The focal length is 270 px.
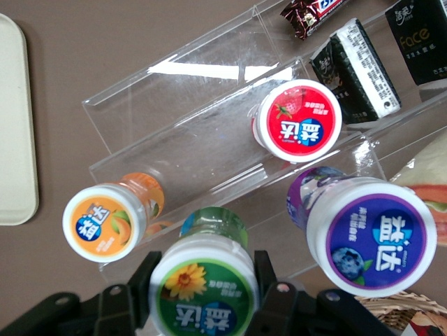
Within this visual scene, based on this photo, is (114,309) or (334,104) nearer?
(114,309)

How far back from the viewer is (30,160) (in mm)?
350

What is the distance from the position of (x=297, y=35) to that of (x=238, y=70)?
3.09 inches

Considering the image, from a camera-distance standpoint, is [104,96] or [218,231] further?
[104,96]

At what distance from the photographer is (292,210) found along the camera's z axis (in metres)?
0.191

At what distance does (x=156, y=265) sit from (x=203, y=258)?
0.029 m

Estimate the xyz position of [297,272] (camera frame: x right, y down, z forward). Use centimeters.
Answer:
(9.6, 14.1, 36.3)

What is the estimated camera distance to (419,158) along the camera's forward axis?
0.190 meters

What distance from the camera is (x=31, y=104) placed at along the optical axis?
13.69 inches

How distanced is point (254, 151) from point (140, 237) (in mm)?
194

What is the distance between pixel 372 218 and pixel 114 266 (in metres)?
0.351

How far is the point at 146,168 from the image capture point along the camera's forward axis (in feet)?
1.156

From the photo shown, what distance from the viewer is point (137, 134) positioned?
348 millimetres

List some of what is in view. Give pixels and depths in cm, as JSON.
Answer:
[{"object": "red-lidded bottle", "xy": [297, 120], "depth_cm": 17.8}, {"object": "blue-lidded bottle", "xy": [370, 235], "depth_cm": 12.0}, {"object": "green gum", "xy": [203, 291], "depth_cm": 11.9}, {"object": "orange-lidded bottle", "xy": [105, 222], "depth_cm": 18.5}]

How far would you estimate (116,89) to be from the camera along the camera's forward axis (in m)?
0.342

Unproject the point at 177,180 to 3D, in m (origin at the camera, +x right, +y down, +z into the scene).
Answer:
(-0.065, 0.015, 0.352)

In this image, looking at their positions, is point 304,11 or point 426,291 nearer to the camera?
point 304,11

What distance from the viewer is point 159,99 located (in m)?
0.342
